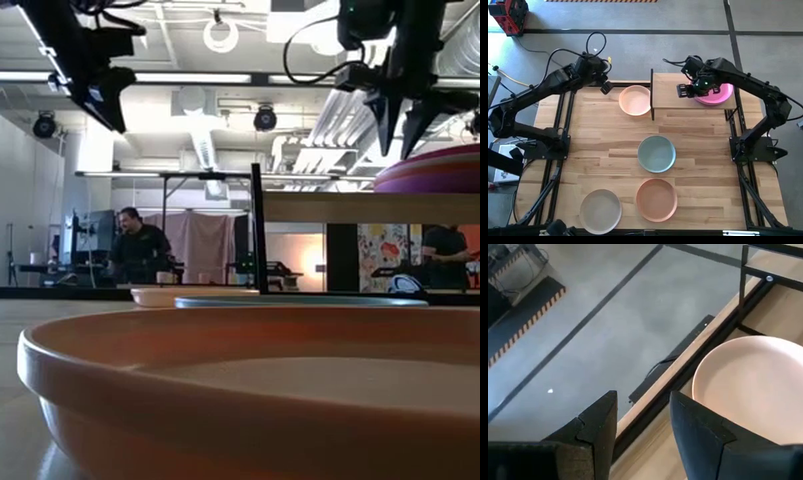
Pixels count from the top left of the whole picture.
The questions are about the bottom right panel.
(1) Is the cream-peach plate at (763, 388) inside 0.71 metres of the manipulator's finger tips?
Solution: yes
